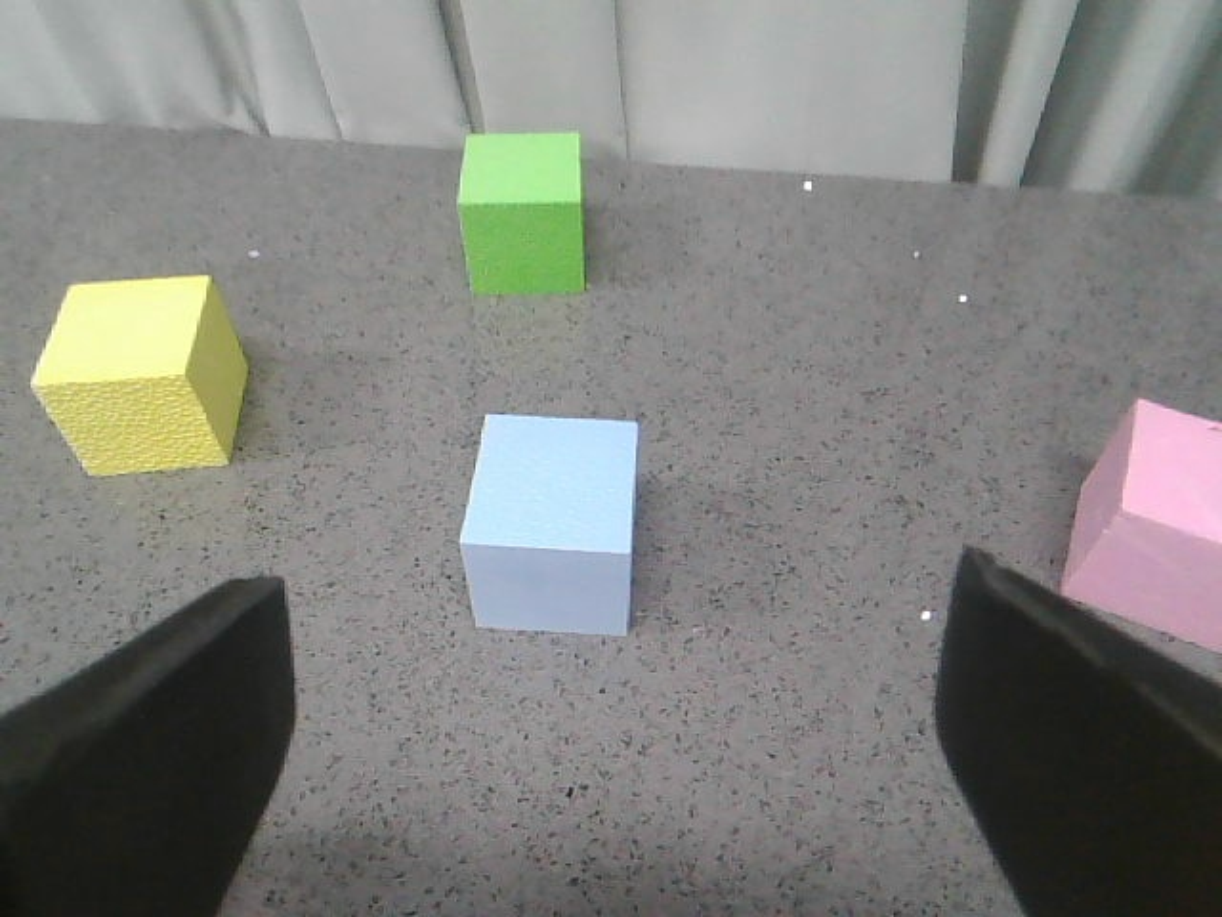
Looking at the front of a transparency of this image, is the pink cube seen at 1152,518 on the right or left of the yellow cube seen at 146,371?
right

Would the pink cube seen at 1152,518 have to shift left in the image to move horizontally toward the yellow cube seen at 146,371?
yes

